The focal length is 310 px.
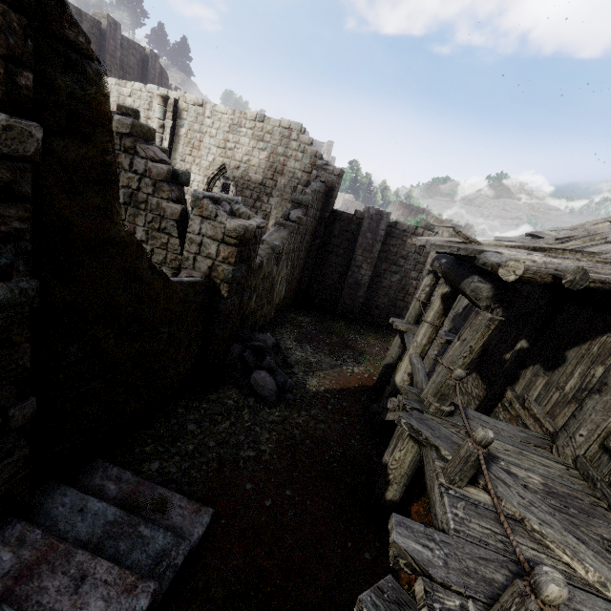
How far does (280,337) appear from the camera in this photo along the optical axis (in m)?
12.6

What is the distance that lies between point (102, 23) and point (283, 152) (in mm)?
18568

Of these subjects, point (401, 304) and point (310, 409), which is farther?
point (401, 304)

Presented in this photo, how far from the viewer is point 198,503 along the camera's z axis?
4996 mm

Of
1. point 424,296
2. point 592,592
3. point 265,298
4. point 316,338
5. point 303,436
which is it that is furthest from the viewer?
point 316,338

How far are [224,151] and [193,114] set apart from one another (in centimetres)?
260

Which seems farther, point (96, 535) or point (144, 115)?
point (144, 115)

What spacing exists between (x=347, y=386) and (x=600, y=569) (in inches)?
296

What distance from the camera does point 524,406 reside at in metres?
6.20

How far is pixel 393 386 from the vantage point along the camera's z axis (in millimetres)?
7820

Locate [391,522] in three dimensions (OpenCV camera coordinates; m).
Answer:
(0.86, 2.16, 3.04)

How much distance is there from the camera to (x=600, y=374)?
4867mm

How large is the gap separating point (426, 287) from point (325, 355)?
16.0 feet

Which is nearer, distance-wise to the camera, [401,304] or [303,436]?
[303,436]

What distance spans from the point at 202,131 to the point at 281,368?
46.5 ft

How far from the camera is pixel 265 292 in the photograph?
11.6 m

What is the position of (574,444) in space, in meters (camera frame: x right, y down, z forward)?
(4.13, 2.14, 4.70)

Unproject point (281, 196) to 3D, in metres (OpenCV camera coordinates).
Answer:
(-1.30, -5.84, 16.31)

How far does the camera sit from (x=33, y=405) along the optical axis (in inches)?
138

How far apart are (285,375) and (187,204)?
1319 centimetres

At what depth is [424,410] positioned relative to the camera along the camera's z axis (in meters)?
5.01

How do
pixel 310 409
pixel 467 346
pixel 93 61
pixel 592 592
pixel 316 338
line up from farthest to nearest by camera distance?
pixel 316 338
pixel 310 409
pixel 467 346
pixel 93 61
pixel 592 592

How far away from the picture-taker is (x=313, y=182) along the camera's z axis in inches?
562
